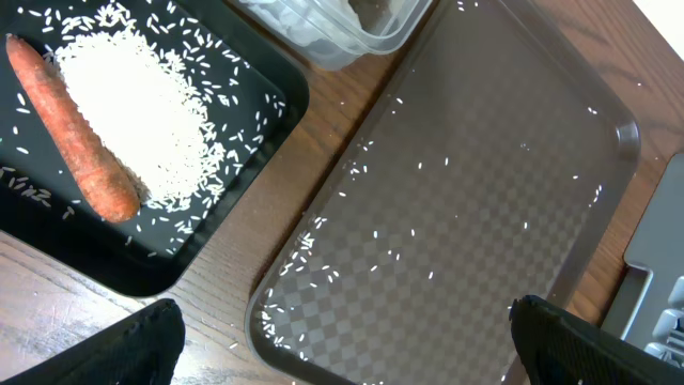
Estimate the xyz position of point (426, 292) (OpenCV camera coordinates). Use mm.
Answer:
(78, 94, 330)

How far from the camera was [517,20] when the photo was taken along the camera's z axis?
346mm

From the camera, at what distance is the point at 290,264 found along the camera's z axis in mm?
287

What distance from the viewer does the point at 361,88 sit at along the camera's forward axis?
30.0 cm

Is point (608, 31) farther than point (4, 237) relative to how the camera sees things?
Yes

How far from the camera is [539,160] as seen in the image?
365mm

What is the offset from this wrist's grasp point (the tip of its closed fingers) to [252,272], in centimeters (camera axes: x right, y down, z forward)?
(-7.3, 3.0, 18.5)

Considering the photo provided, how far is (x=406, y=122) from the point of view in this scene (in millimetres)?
312

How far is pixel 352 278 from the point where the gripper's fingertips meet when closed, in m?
0.214

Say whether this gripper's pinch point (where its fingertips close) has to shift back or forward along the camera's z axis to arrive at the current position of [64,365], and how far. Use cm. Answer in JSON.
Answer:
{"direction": "back", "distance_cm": 3.5}

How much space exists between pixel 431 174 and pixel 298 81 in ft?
0.491

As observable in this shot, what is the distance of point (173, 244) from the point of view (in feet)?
0.841

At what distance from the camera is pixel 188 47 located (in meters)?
0.252

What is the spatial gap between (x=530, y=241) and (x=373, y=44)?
0.283 m

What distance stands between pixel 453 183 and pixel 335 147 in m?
0.122

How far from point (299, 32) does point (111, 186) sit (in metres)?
0.161

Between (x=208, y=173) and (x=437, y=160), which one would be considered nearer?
(x=208, y=173)

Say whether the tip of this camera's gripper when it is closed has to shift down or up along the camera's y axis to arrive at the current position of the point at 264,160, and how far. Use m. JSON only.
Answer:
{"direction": "up", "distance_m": 0.059}

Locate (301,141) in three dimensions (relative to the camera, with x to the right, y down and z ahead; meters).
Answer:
(-0.035, -0.042, 0.286)

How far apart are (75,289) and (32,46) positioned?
164 millimetres

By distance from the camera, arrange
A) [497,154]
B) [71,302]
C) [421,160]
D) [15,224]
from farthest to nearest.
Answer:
[497,154]
[421,160]
[71,302]
[15,224]

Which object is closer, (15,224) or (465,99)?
(15,224)

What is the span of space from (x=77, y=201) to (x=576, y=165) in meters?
0.466

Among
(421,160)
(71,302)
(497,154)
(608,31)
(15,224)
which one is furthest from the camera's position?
(608,31)

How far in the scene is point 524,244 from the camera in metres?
0.365

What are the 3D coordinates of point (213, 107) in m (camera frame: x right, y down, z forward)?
(-0.099, -0.064, 0.260)

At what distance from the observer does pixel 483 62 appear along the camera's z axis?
1.100 feet
